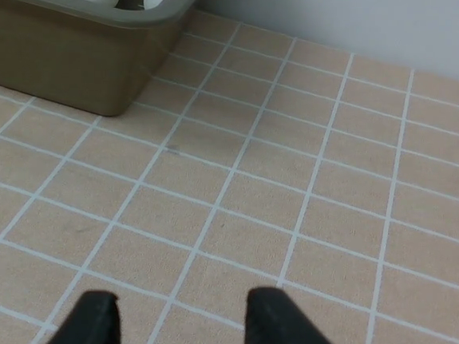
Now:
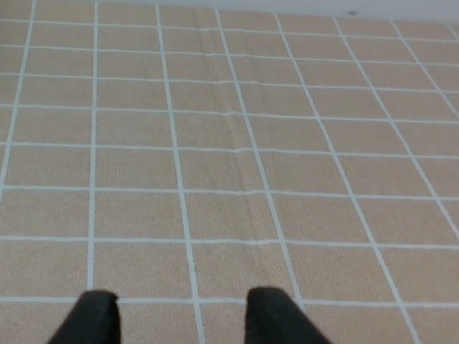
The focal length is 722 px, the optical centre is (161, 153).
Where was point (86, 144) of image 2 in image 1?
[381, 215]
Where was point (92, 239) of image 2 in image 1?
[374, 312]
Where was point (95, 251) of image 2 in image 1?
[375, 325]
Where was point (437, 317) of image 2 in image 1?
out of view
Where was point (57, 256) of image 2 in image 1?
[339, 318]
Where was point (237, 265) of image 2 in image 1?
out of view
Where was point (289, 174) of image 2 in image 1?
out of view
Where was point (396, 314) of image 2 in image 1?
out of view
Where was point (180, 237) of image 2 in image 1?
out of view
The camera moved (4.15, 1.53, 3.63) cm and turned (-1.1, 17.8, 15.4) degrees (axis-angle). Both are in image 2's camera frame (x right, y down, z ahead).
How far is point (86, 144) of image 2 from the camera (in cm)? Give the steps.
Match in image 1: (381, 215)
Lens distortion: small
Corrected for the turn = (381, 215) rotated by (1.1, -17.8, -15.4) degrees = (159, 170)
Disparity in x = 159 - 86 = 73 px
Pixels from centre = 159 - 161 = -2 px
Depth = (focal length × move right - pixels from centre × move ahead) / disparity = (722 × 4.15 - (-2) × 3.63) / 73 = (2996.3 - (-7.26)) / 73 = 3003.56 / 73 = 41.1 cm
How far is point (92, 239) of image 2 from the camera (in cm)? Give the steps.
Match in image 1: (374, 312)
Lens distortion: small
Corrected for the turn = (374, 312) rotated by (1.1, -17.8, -15.4) degrees = (177, 261)
Disparity in x = 177 - 92 = 85 px
Pixels from centre = 177 - 161 = 16 px
Depth = (focal length × move right - pixels from centre × move ahead) / disparity = (722 × 4.15 - 16 × 3.63) / 85 = (2996.3 - 58.08) / 85 = 2938.22 / 85 = 34.6 cm
